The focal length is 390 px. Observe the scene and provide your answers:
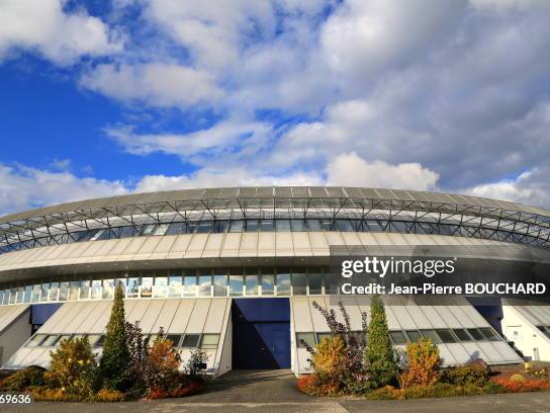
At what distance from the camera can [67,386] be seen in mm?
19485

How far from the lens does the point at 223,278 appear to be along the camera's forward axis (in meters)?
32.3

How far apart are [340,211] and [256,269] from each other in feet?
32.9

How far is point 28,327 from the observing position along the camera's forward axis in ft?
116

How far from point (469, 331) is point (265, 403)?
1826cm

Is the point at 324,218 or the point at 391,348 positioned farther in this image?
the point at 324,218

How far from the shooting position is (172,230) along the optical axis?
1405 inches

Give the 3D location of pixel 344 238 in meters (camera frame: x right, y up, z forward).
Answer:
(5.69, -2.63, 31.80)

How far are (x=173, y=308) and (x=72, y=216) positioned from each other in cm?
1571

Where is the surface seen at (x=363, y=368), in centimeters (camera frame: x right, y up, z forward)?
(450, -826, 1967)

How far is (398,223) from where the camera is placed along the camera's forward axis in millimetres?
37062

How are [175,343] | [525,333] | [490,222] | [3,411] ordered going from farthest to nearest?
[490,222] → [525,333] → [175,343] → [3,411]

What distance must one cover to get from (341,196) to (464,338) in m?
14.0

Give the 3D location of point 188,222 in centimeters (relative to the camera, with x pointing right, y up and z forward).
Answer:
(-806, -147, 3601)

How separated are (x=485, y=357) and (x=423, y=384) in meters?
10.2

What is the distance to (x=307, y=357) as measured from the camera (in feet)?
81.4

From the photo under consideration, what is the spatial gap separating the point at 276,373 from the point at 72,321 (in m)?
17.0

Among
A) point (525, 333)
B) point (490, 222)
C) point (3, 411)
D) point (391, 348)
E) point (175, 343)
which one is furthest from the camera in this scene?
point (490, 222)

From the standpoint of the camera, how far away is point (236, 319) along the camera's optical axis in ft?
101

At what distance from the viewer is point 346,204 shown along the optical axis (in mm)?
35861

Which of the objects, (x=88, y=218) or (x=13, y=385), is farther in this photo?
(x=88, y=218)

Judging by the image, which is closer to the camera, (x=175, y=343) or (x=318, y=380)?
(x=318, y=380)

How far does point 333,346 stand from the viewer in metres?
20.1
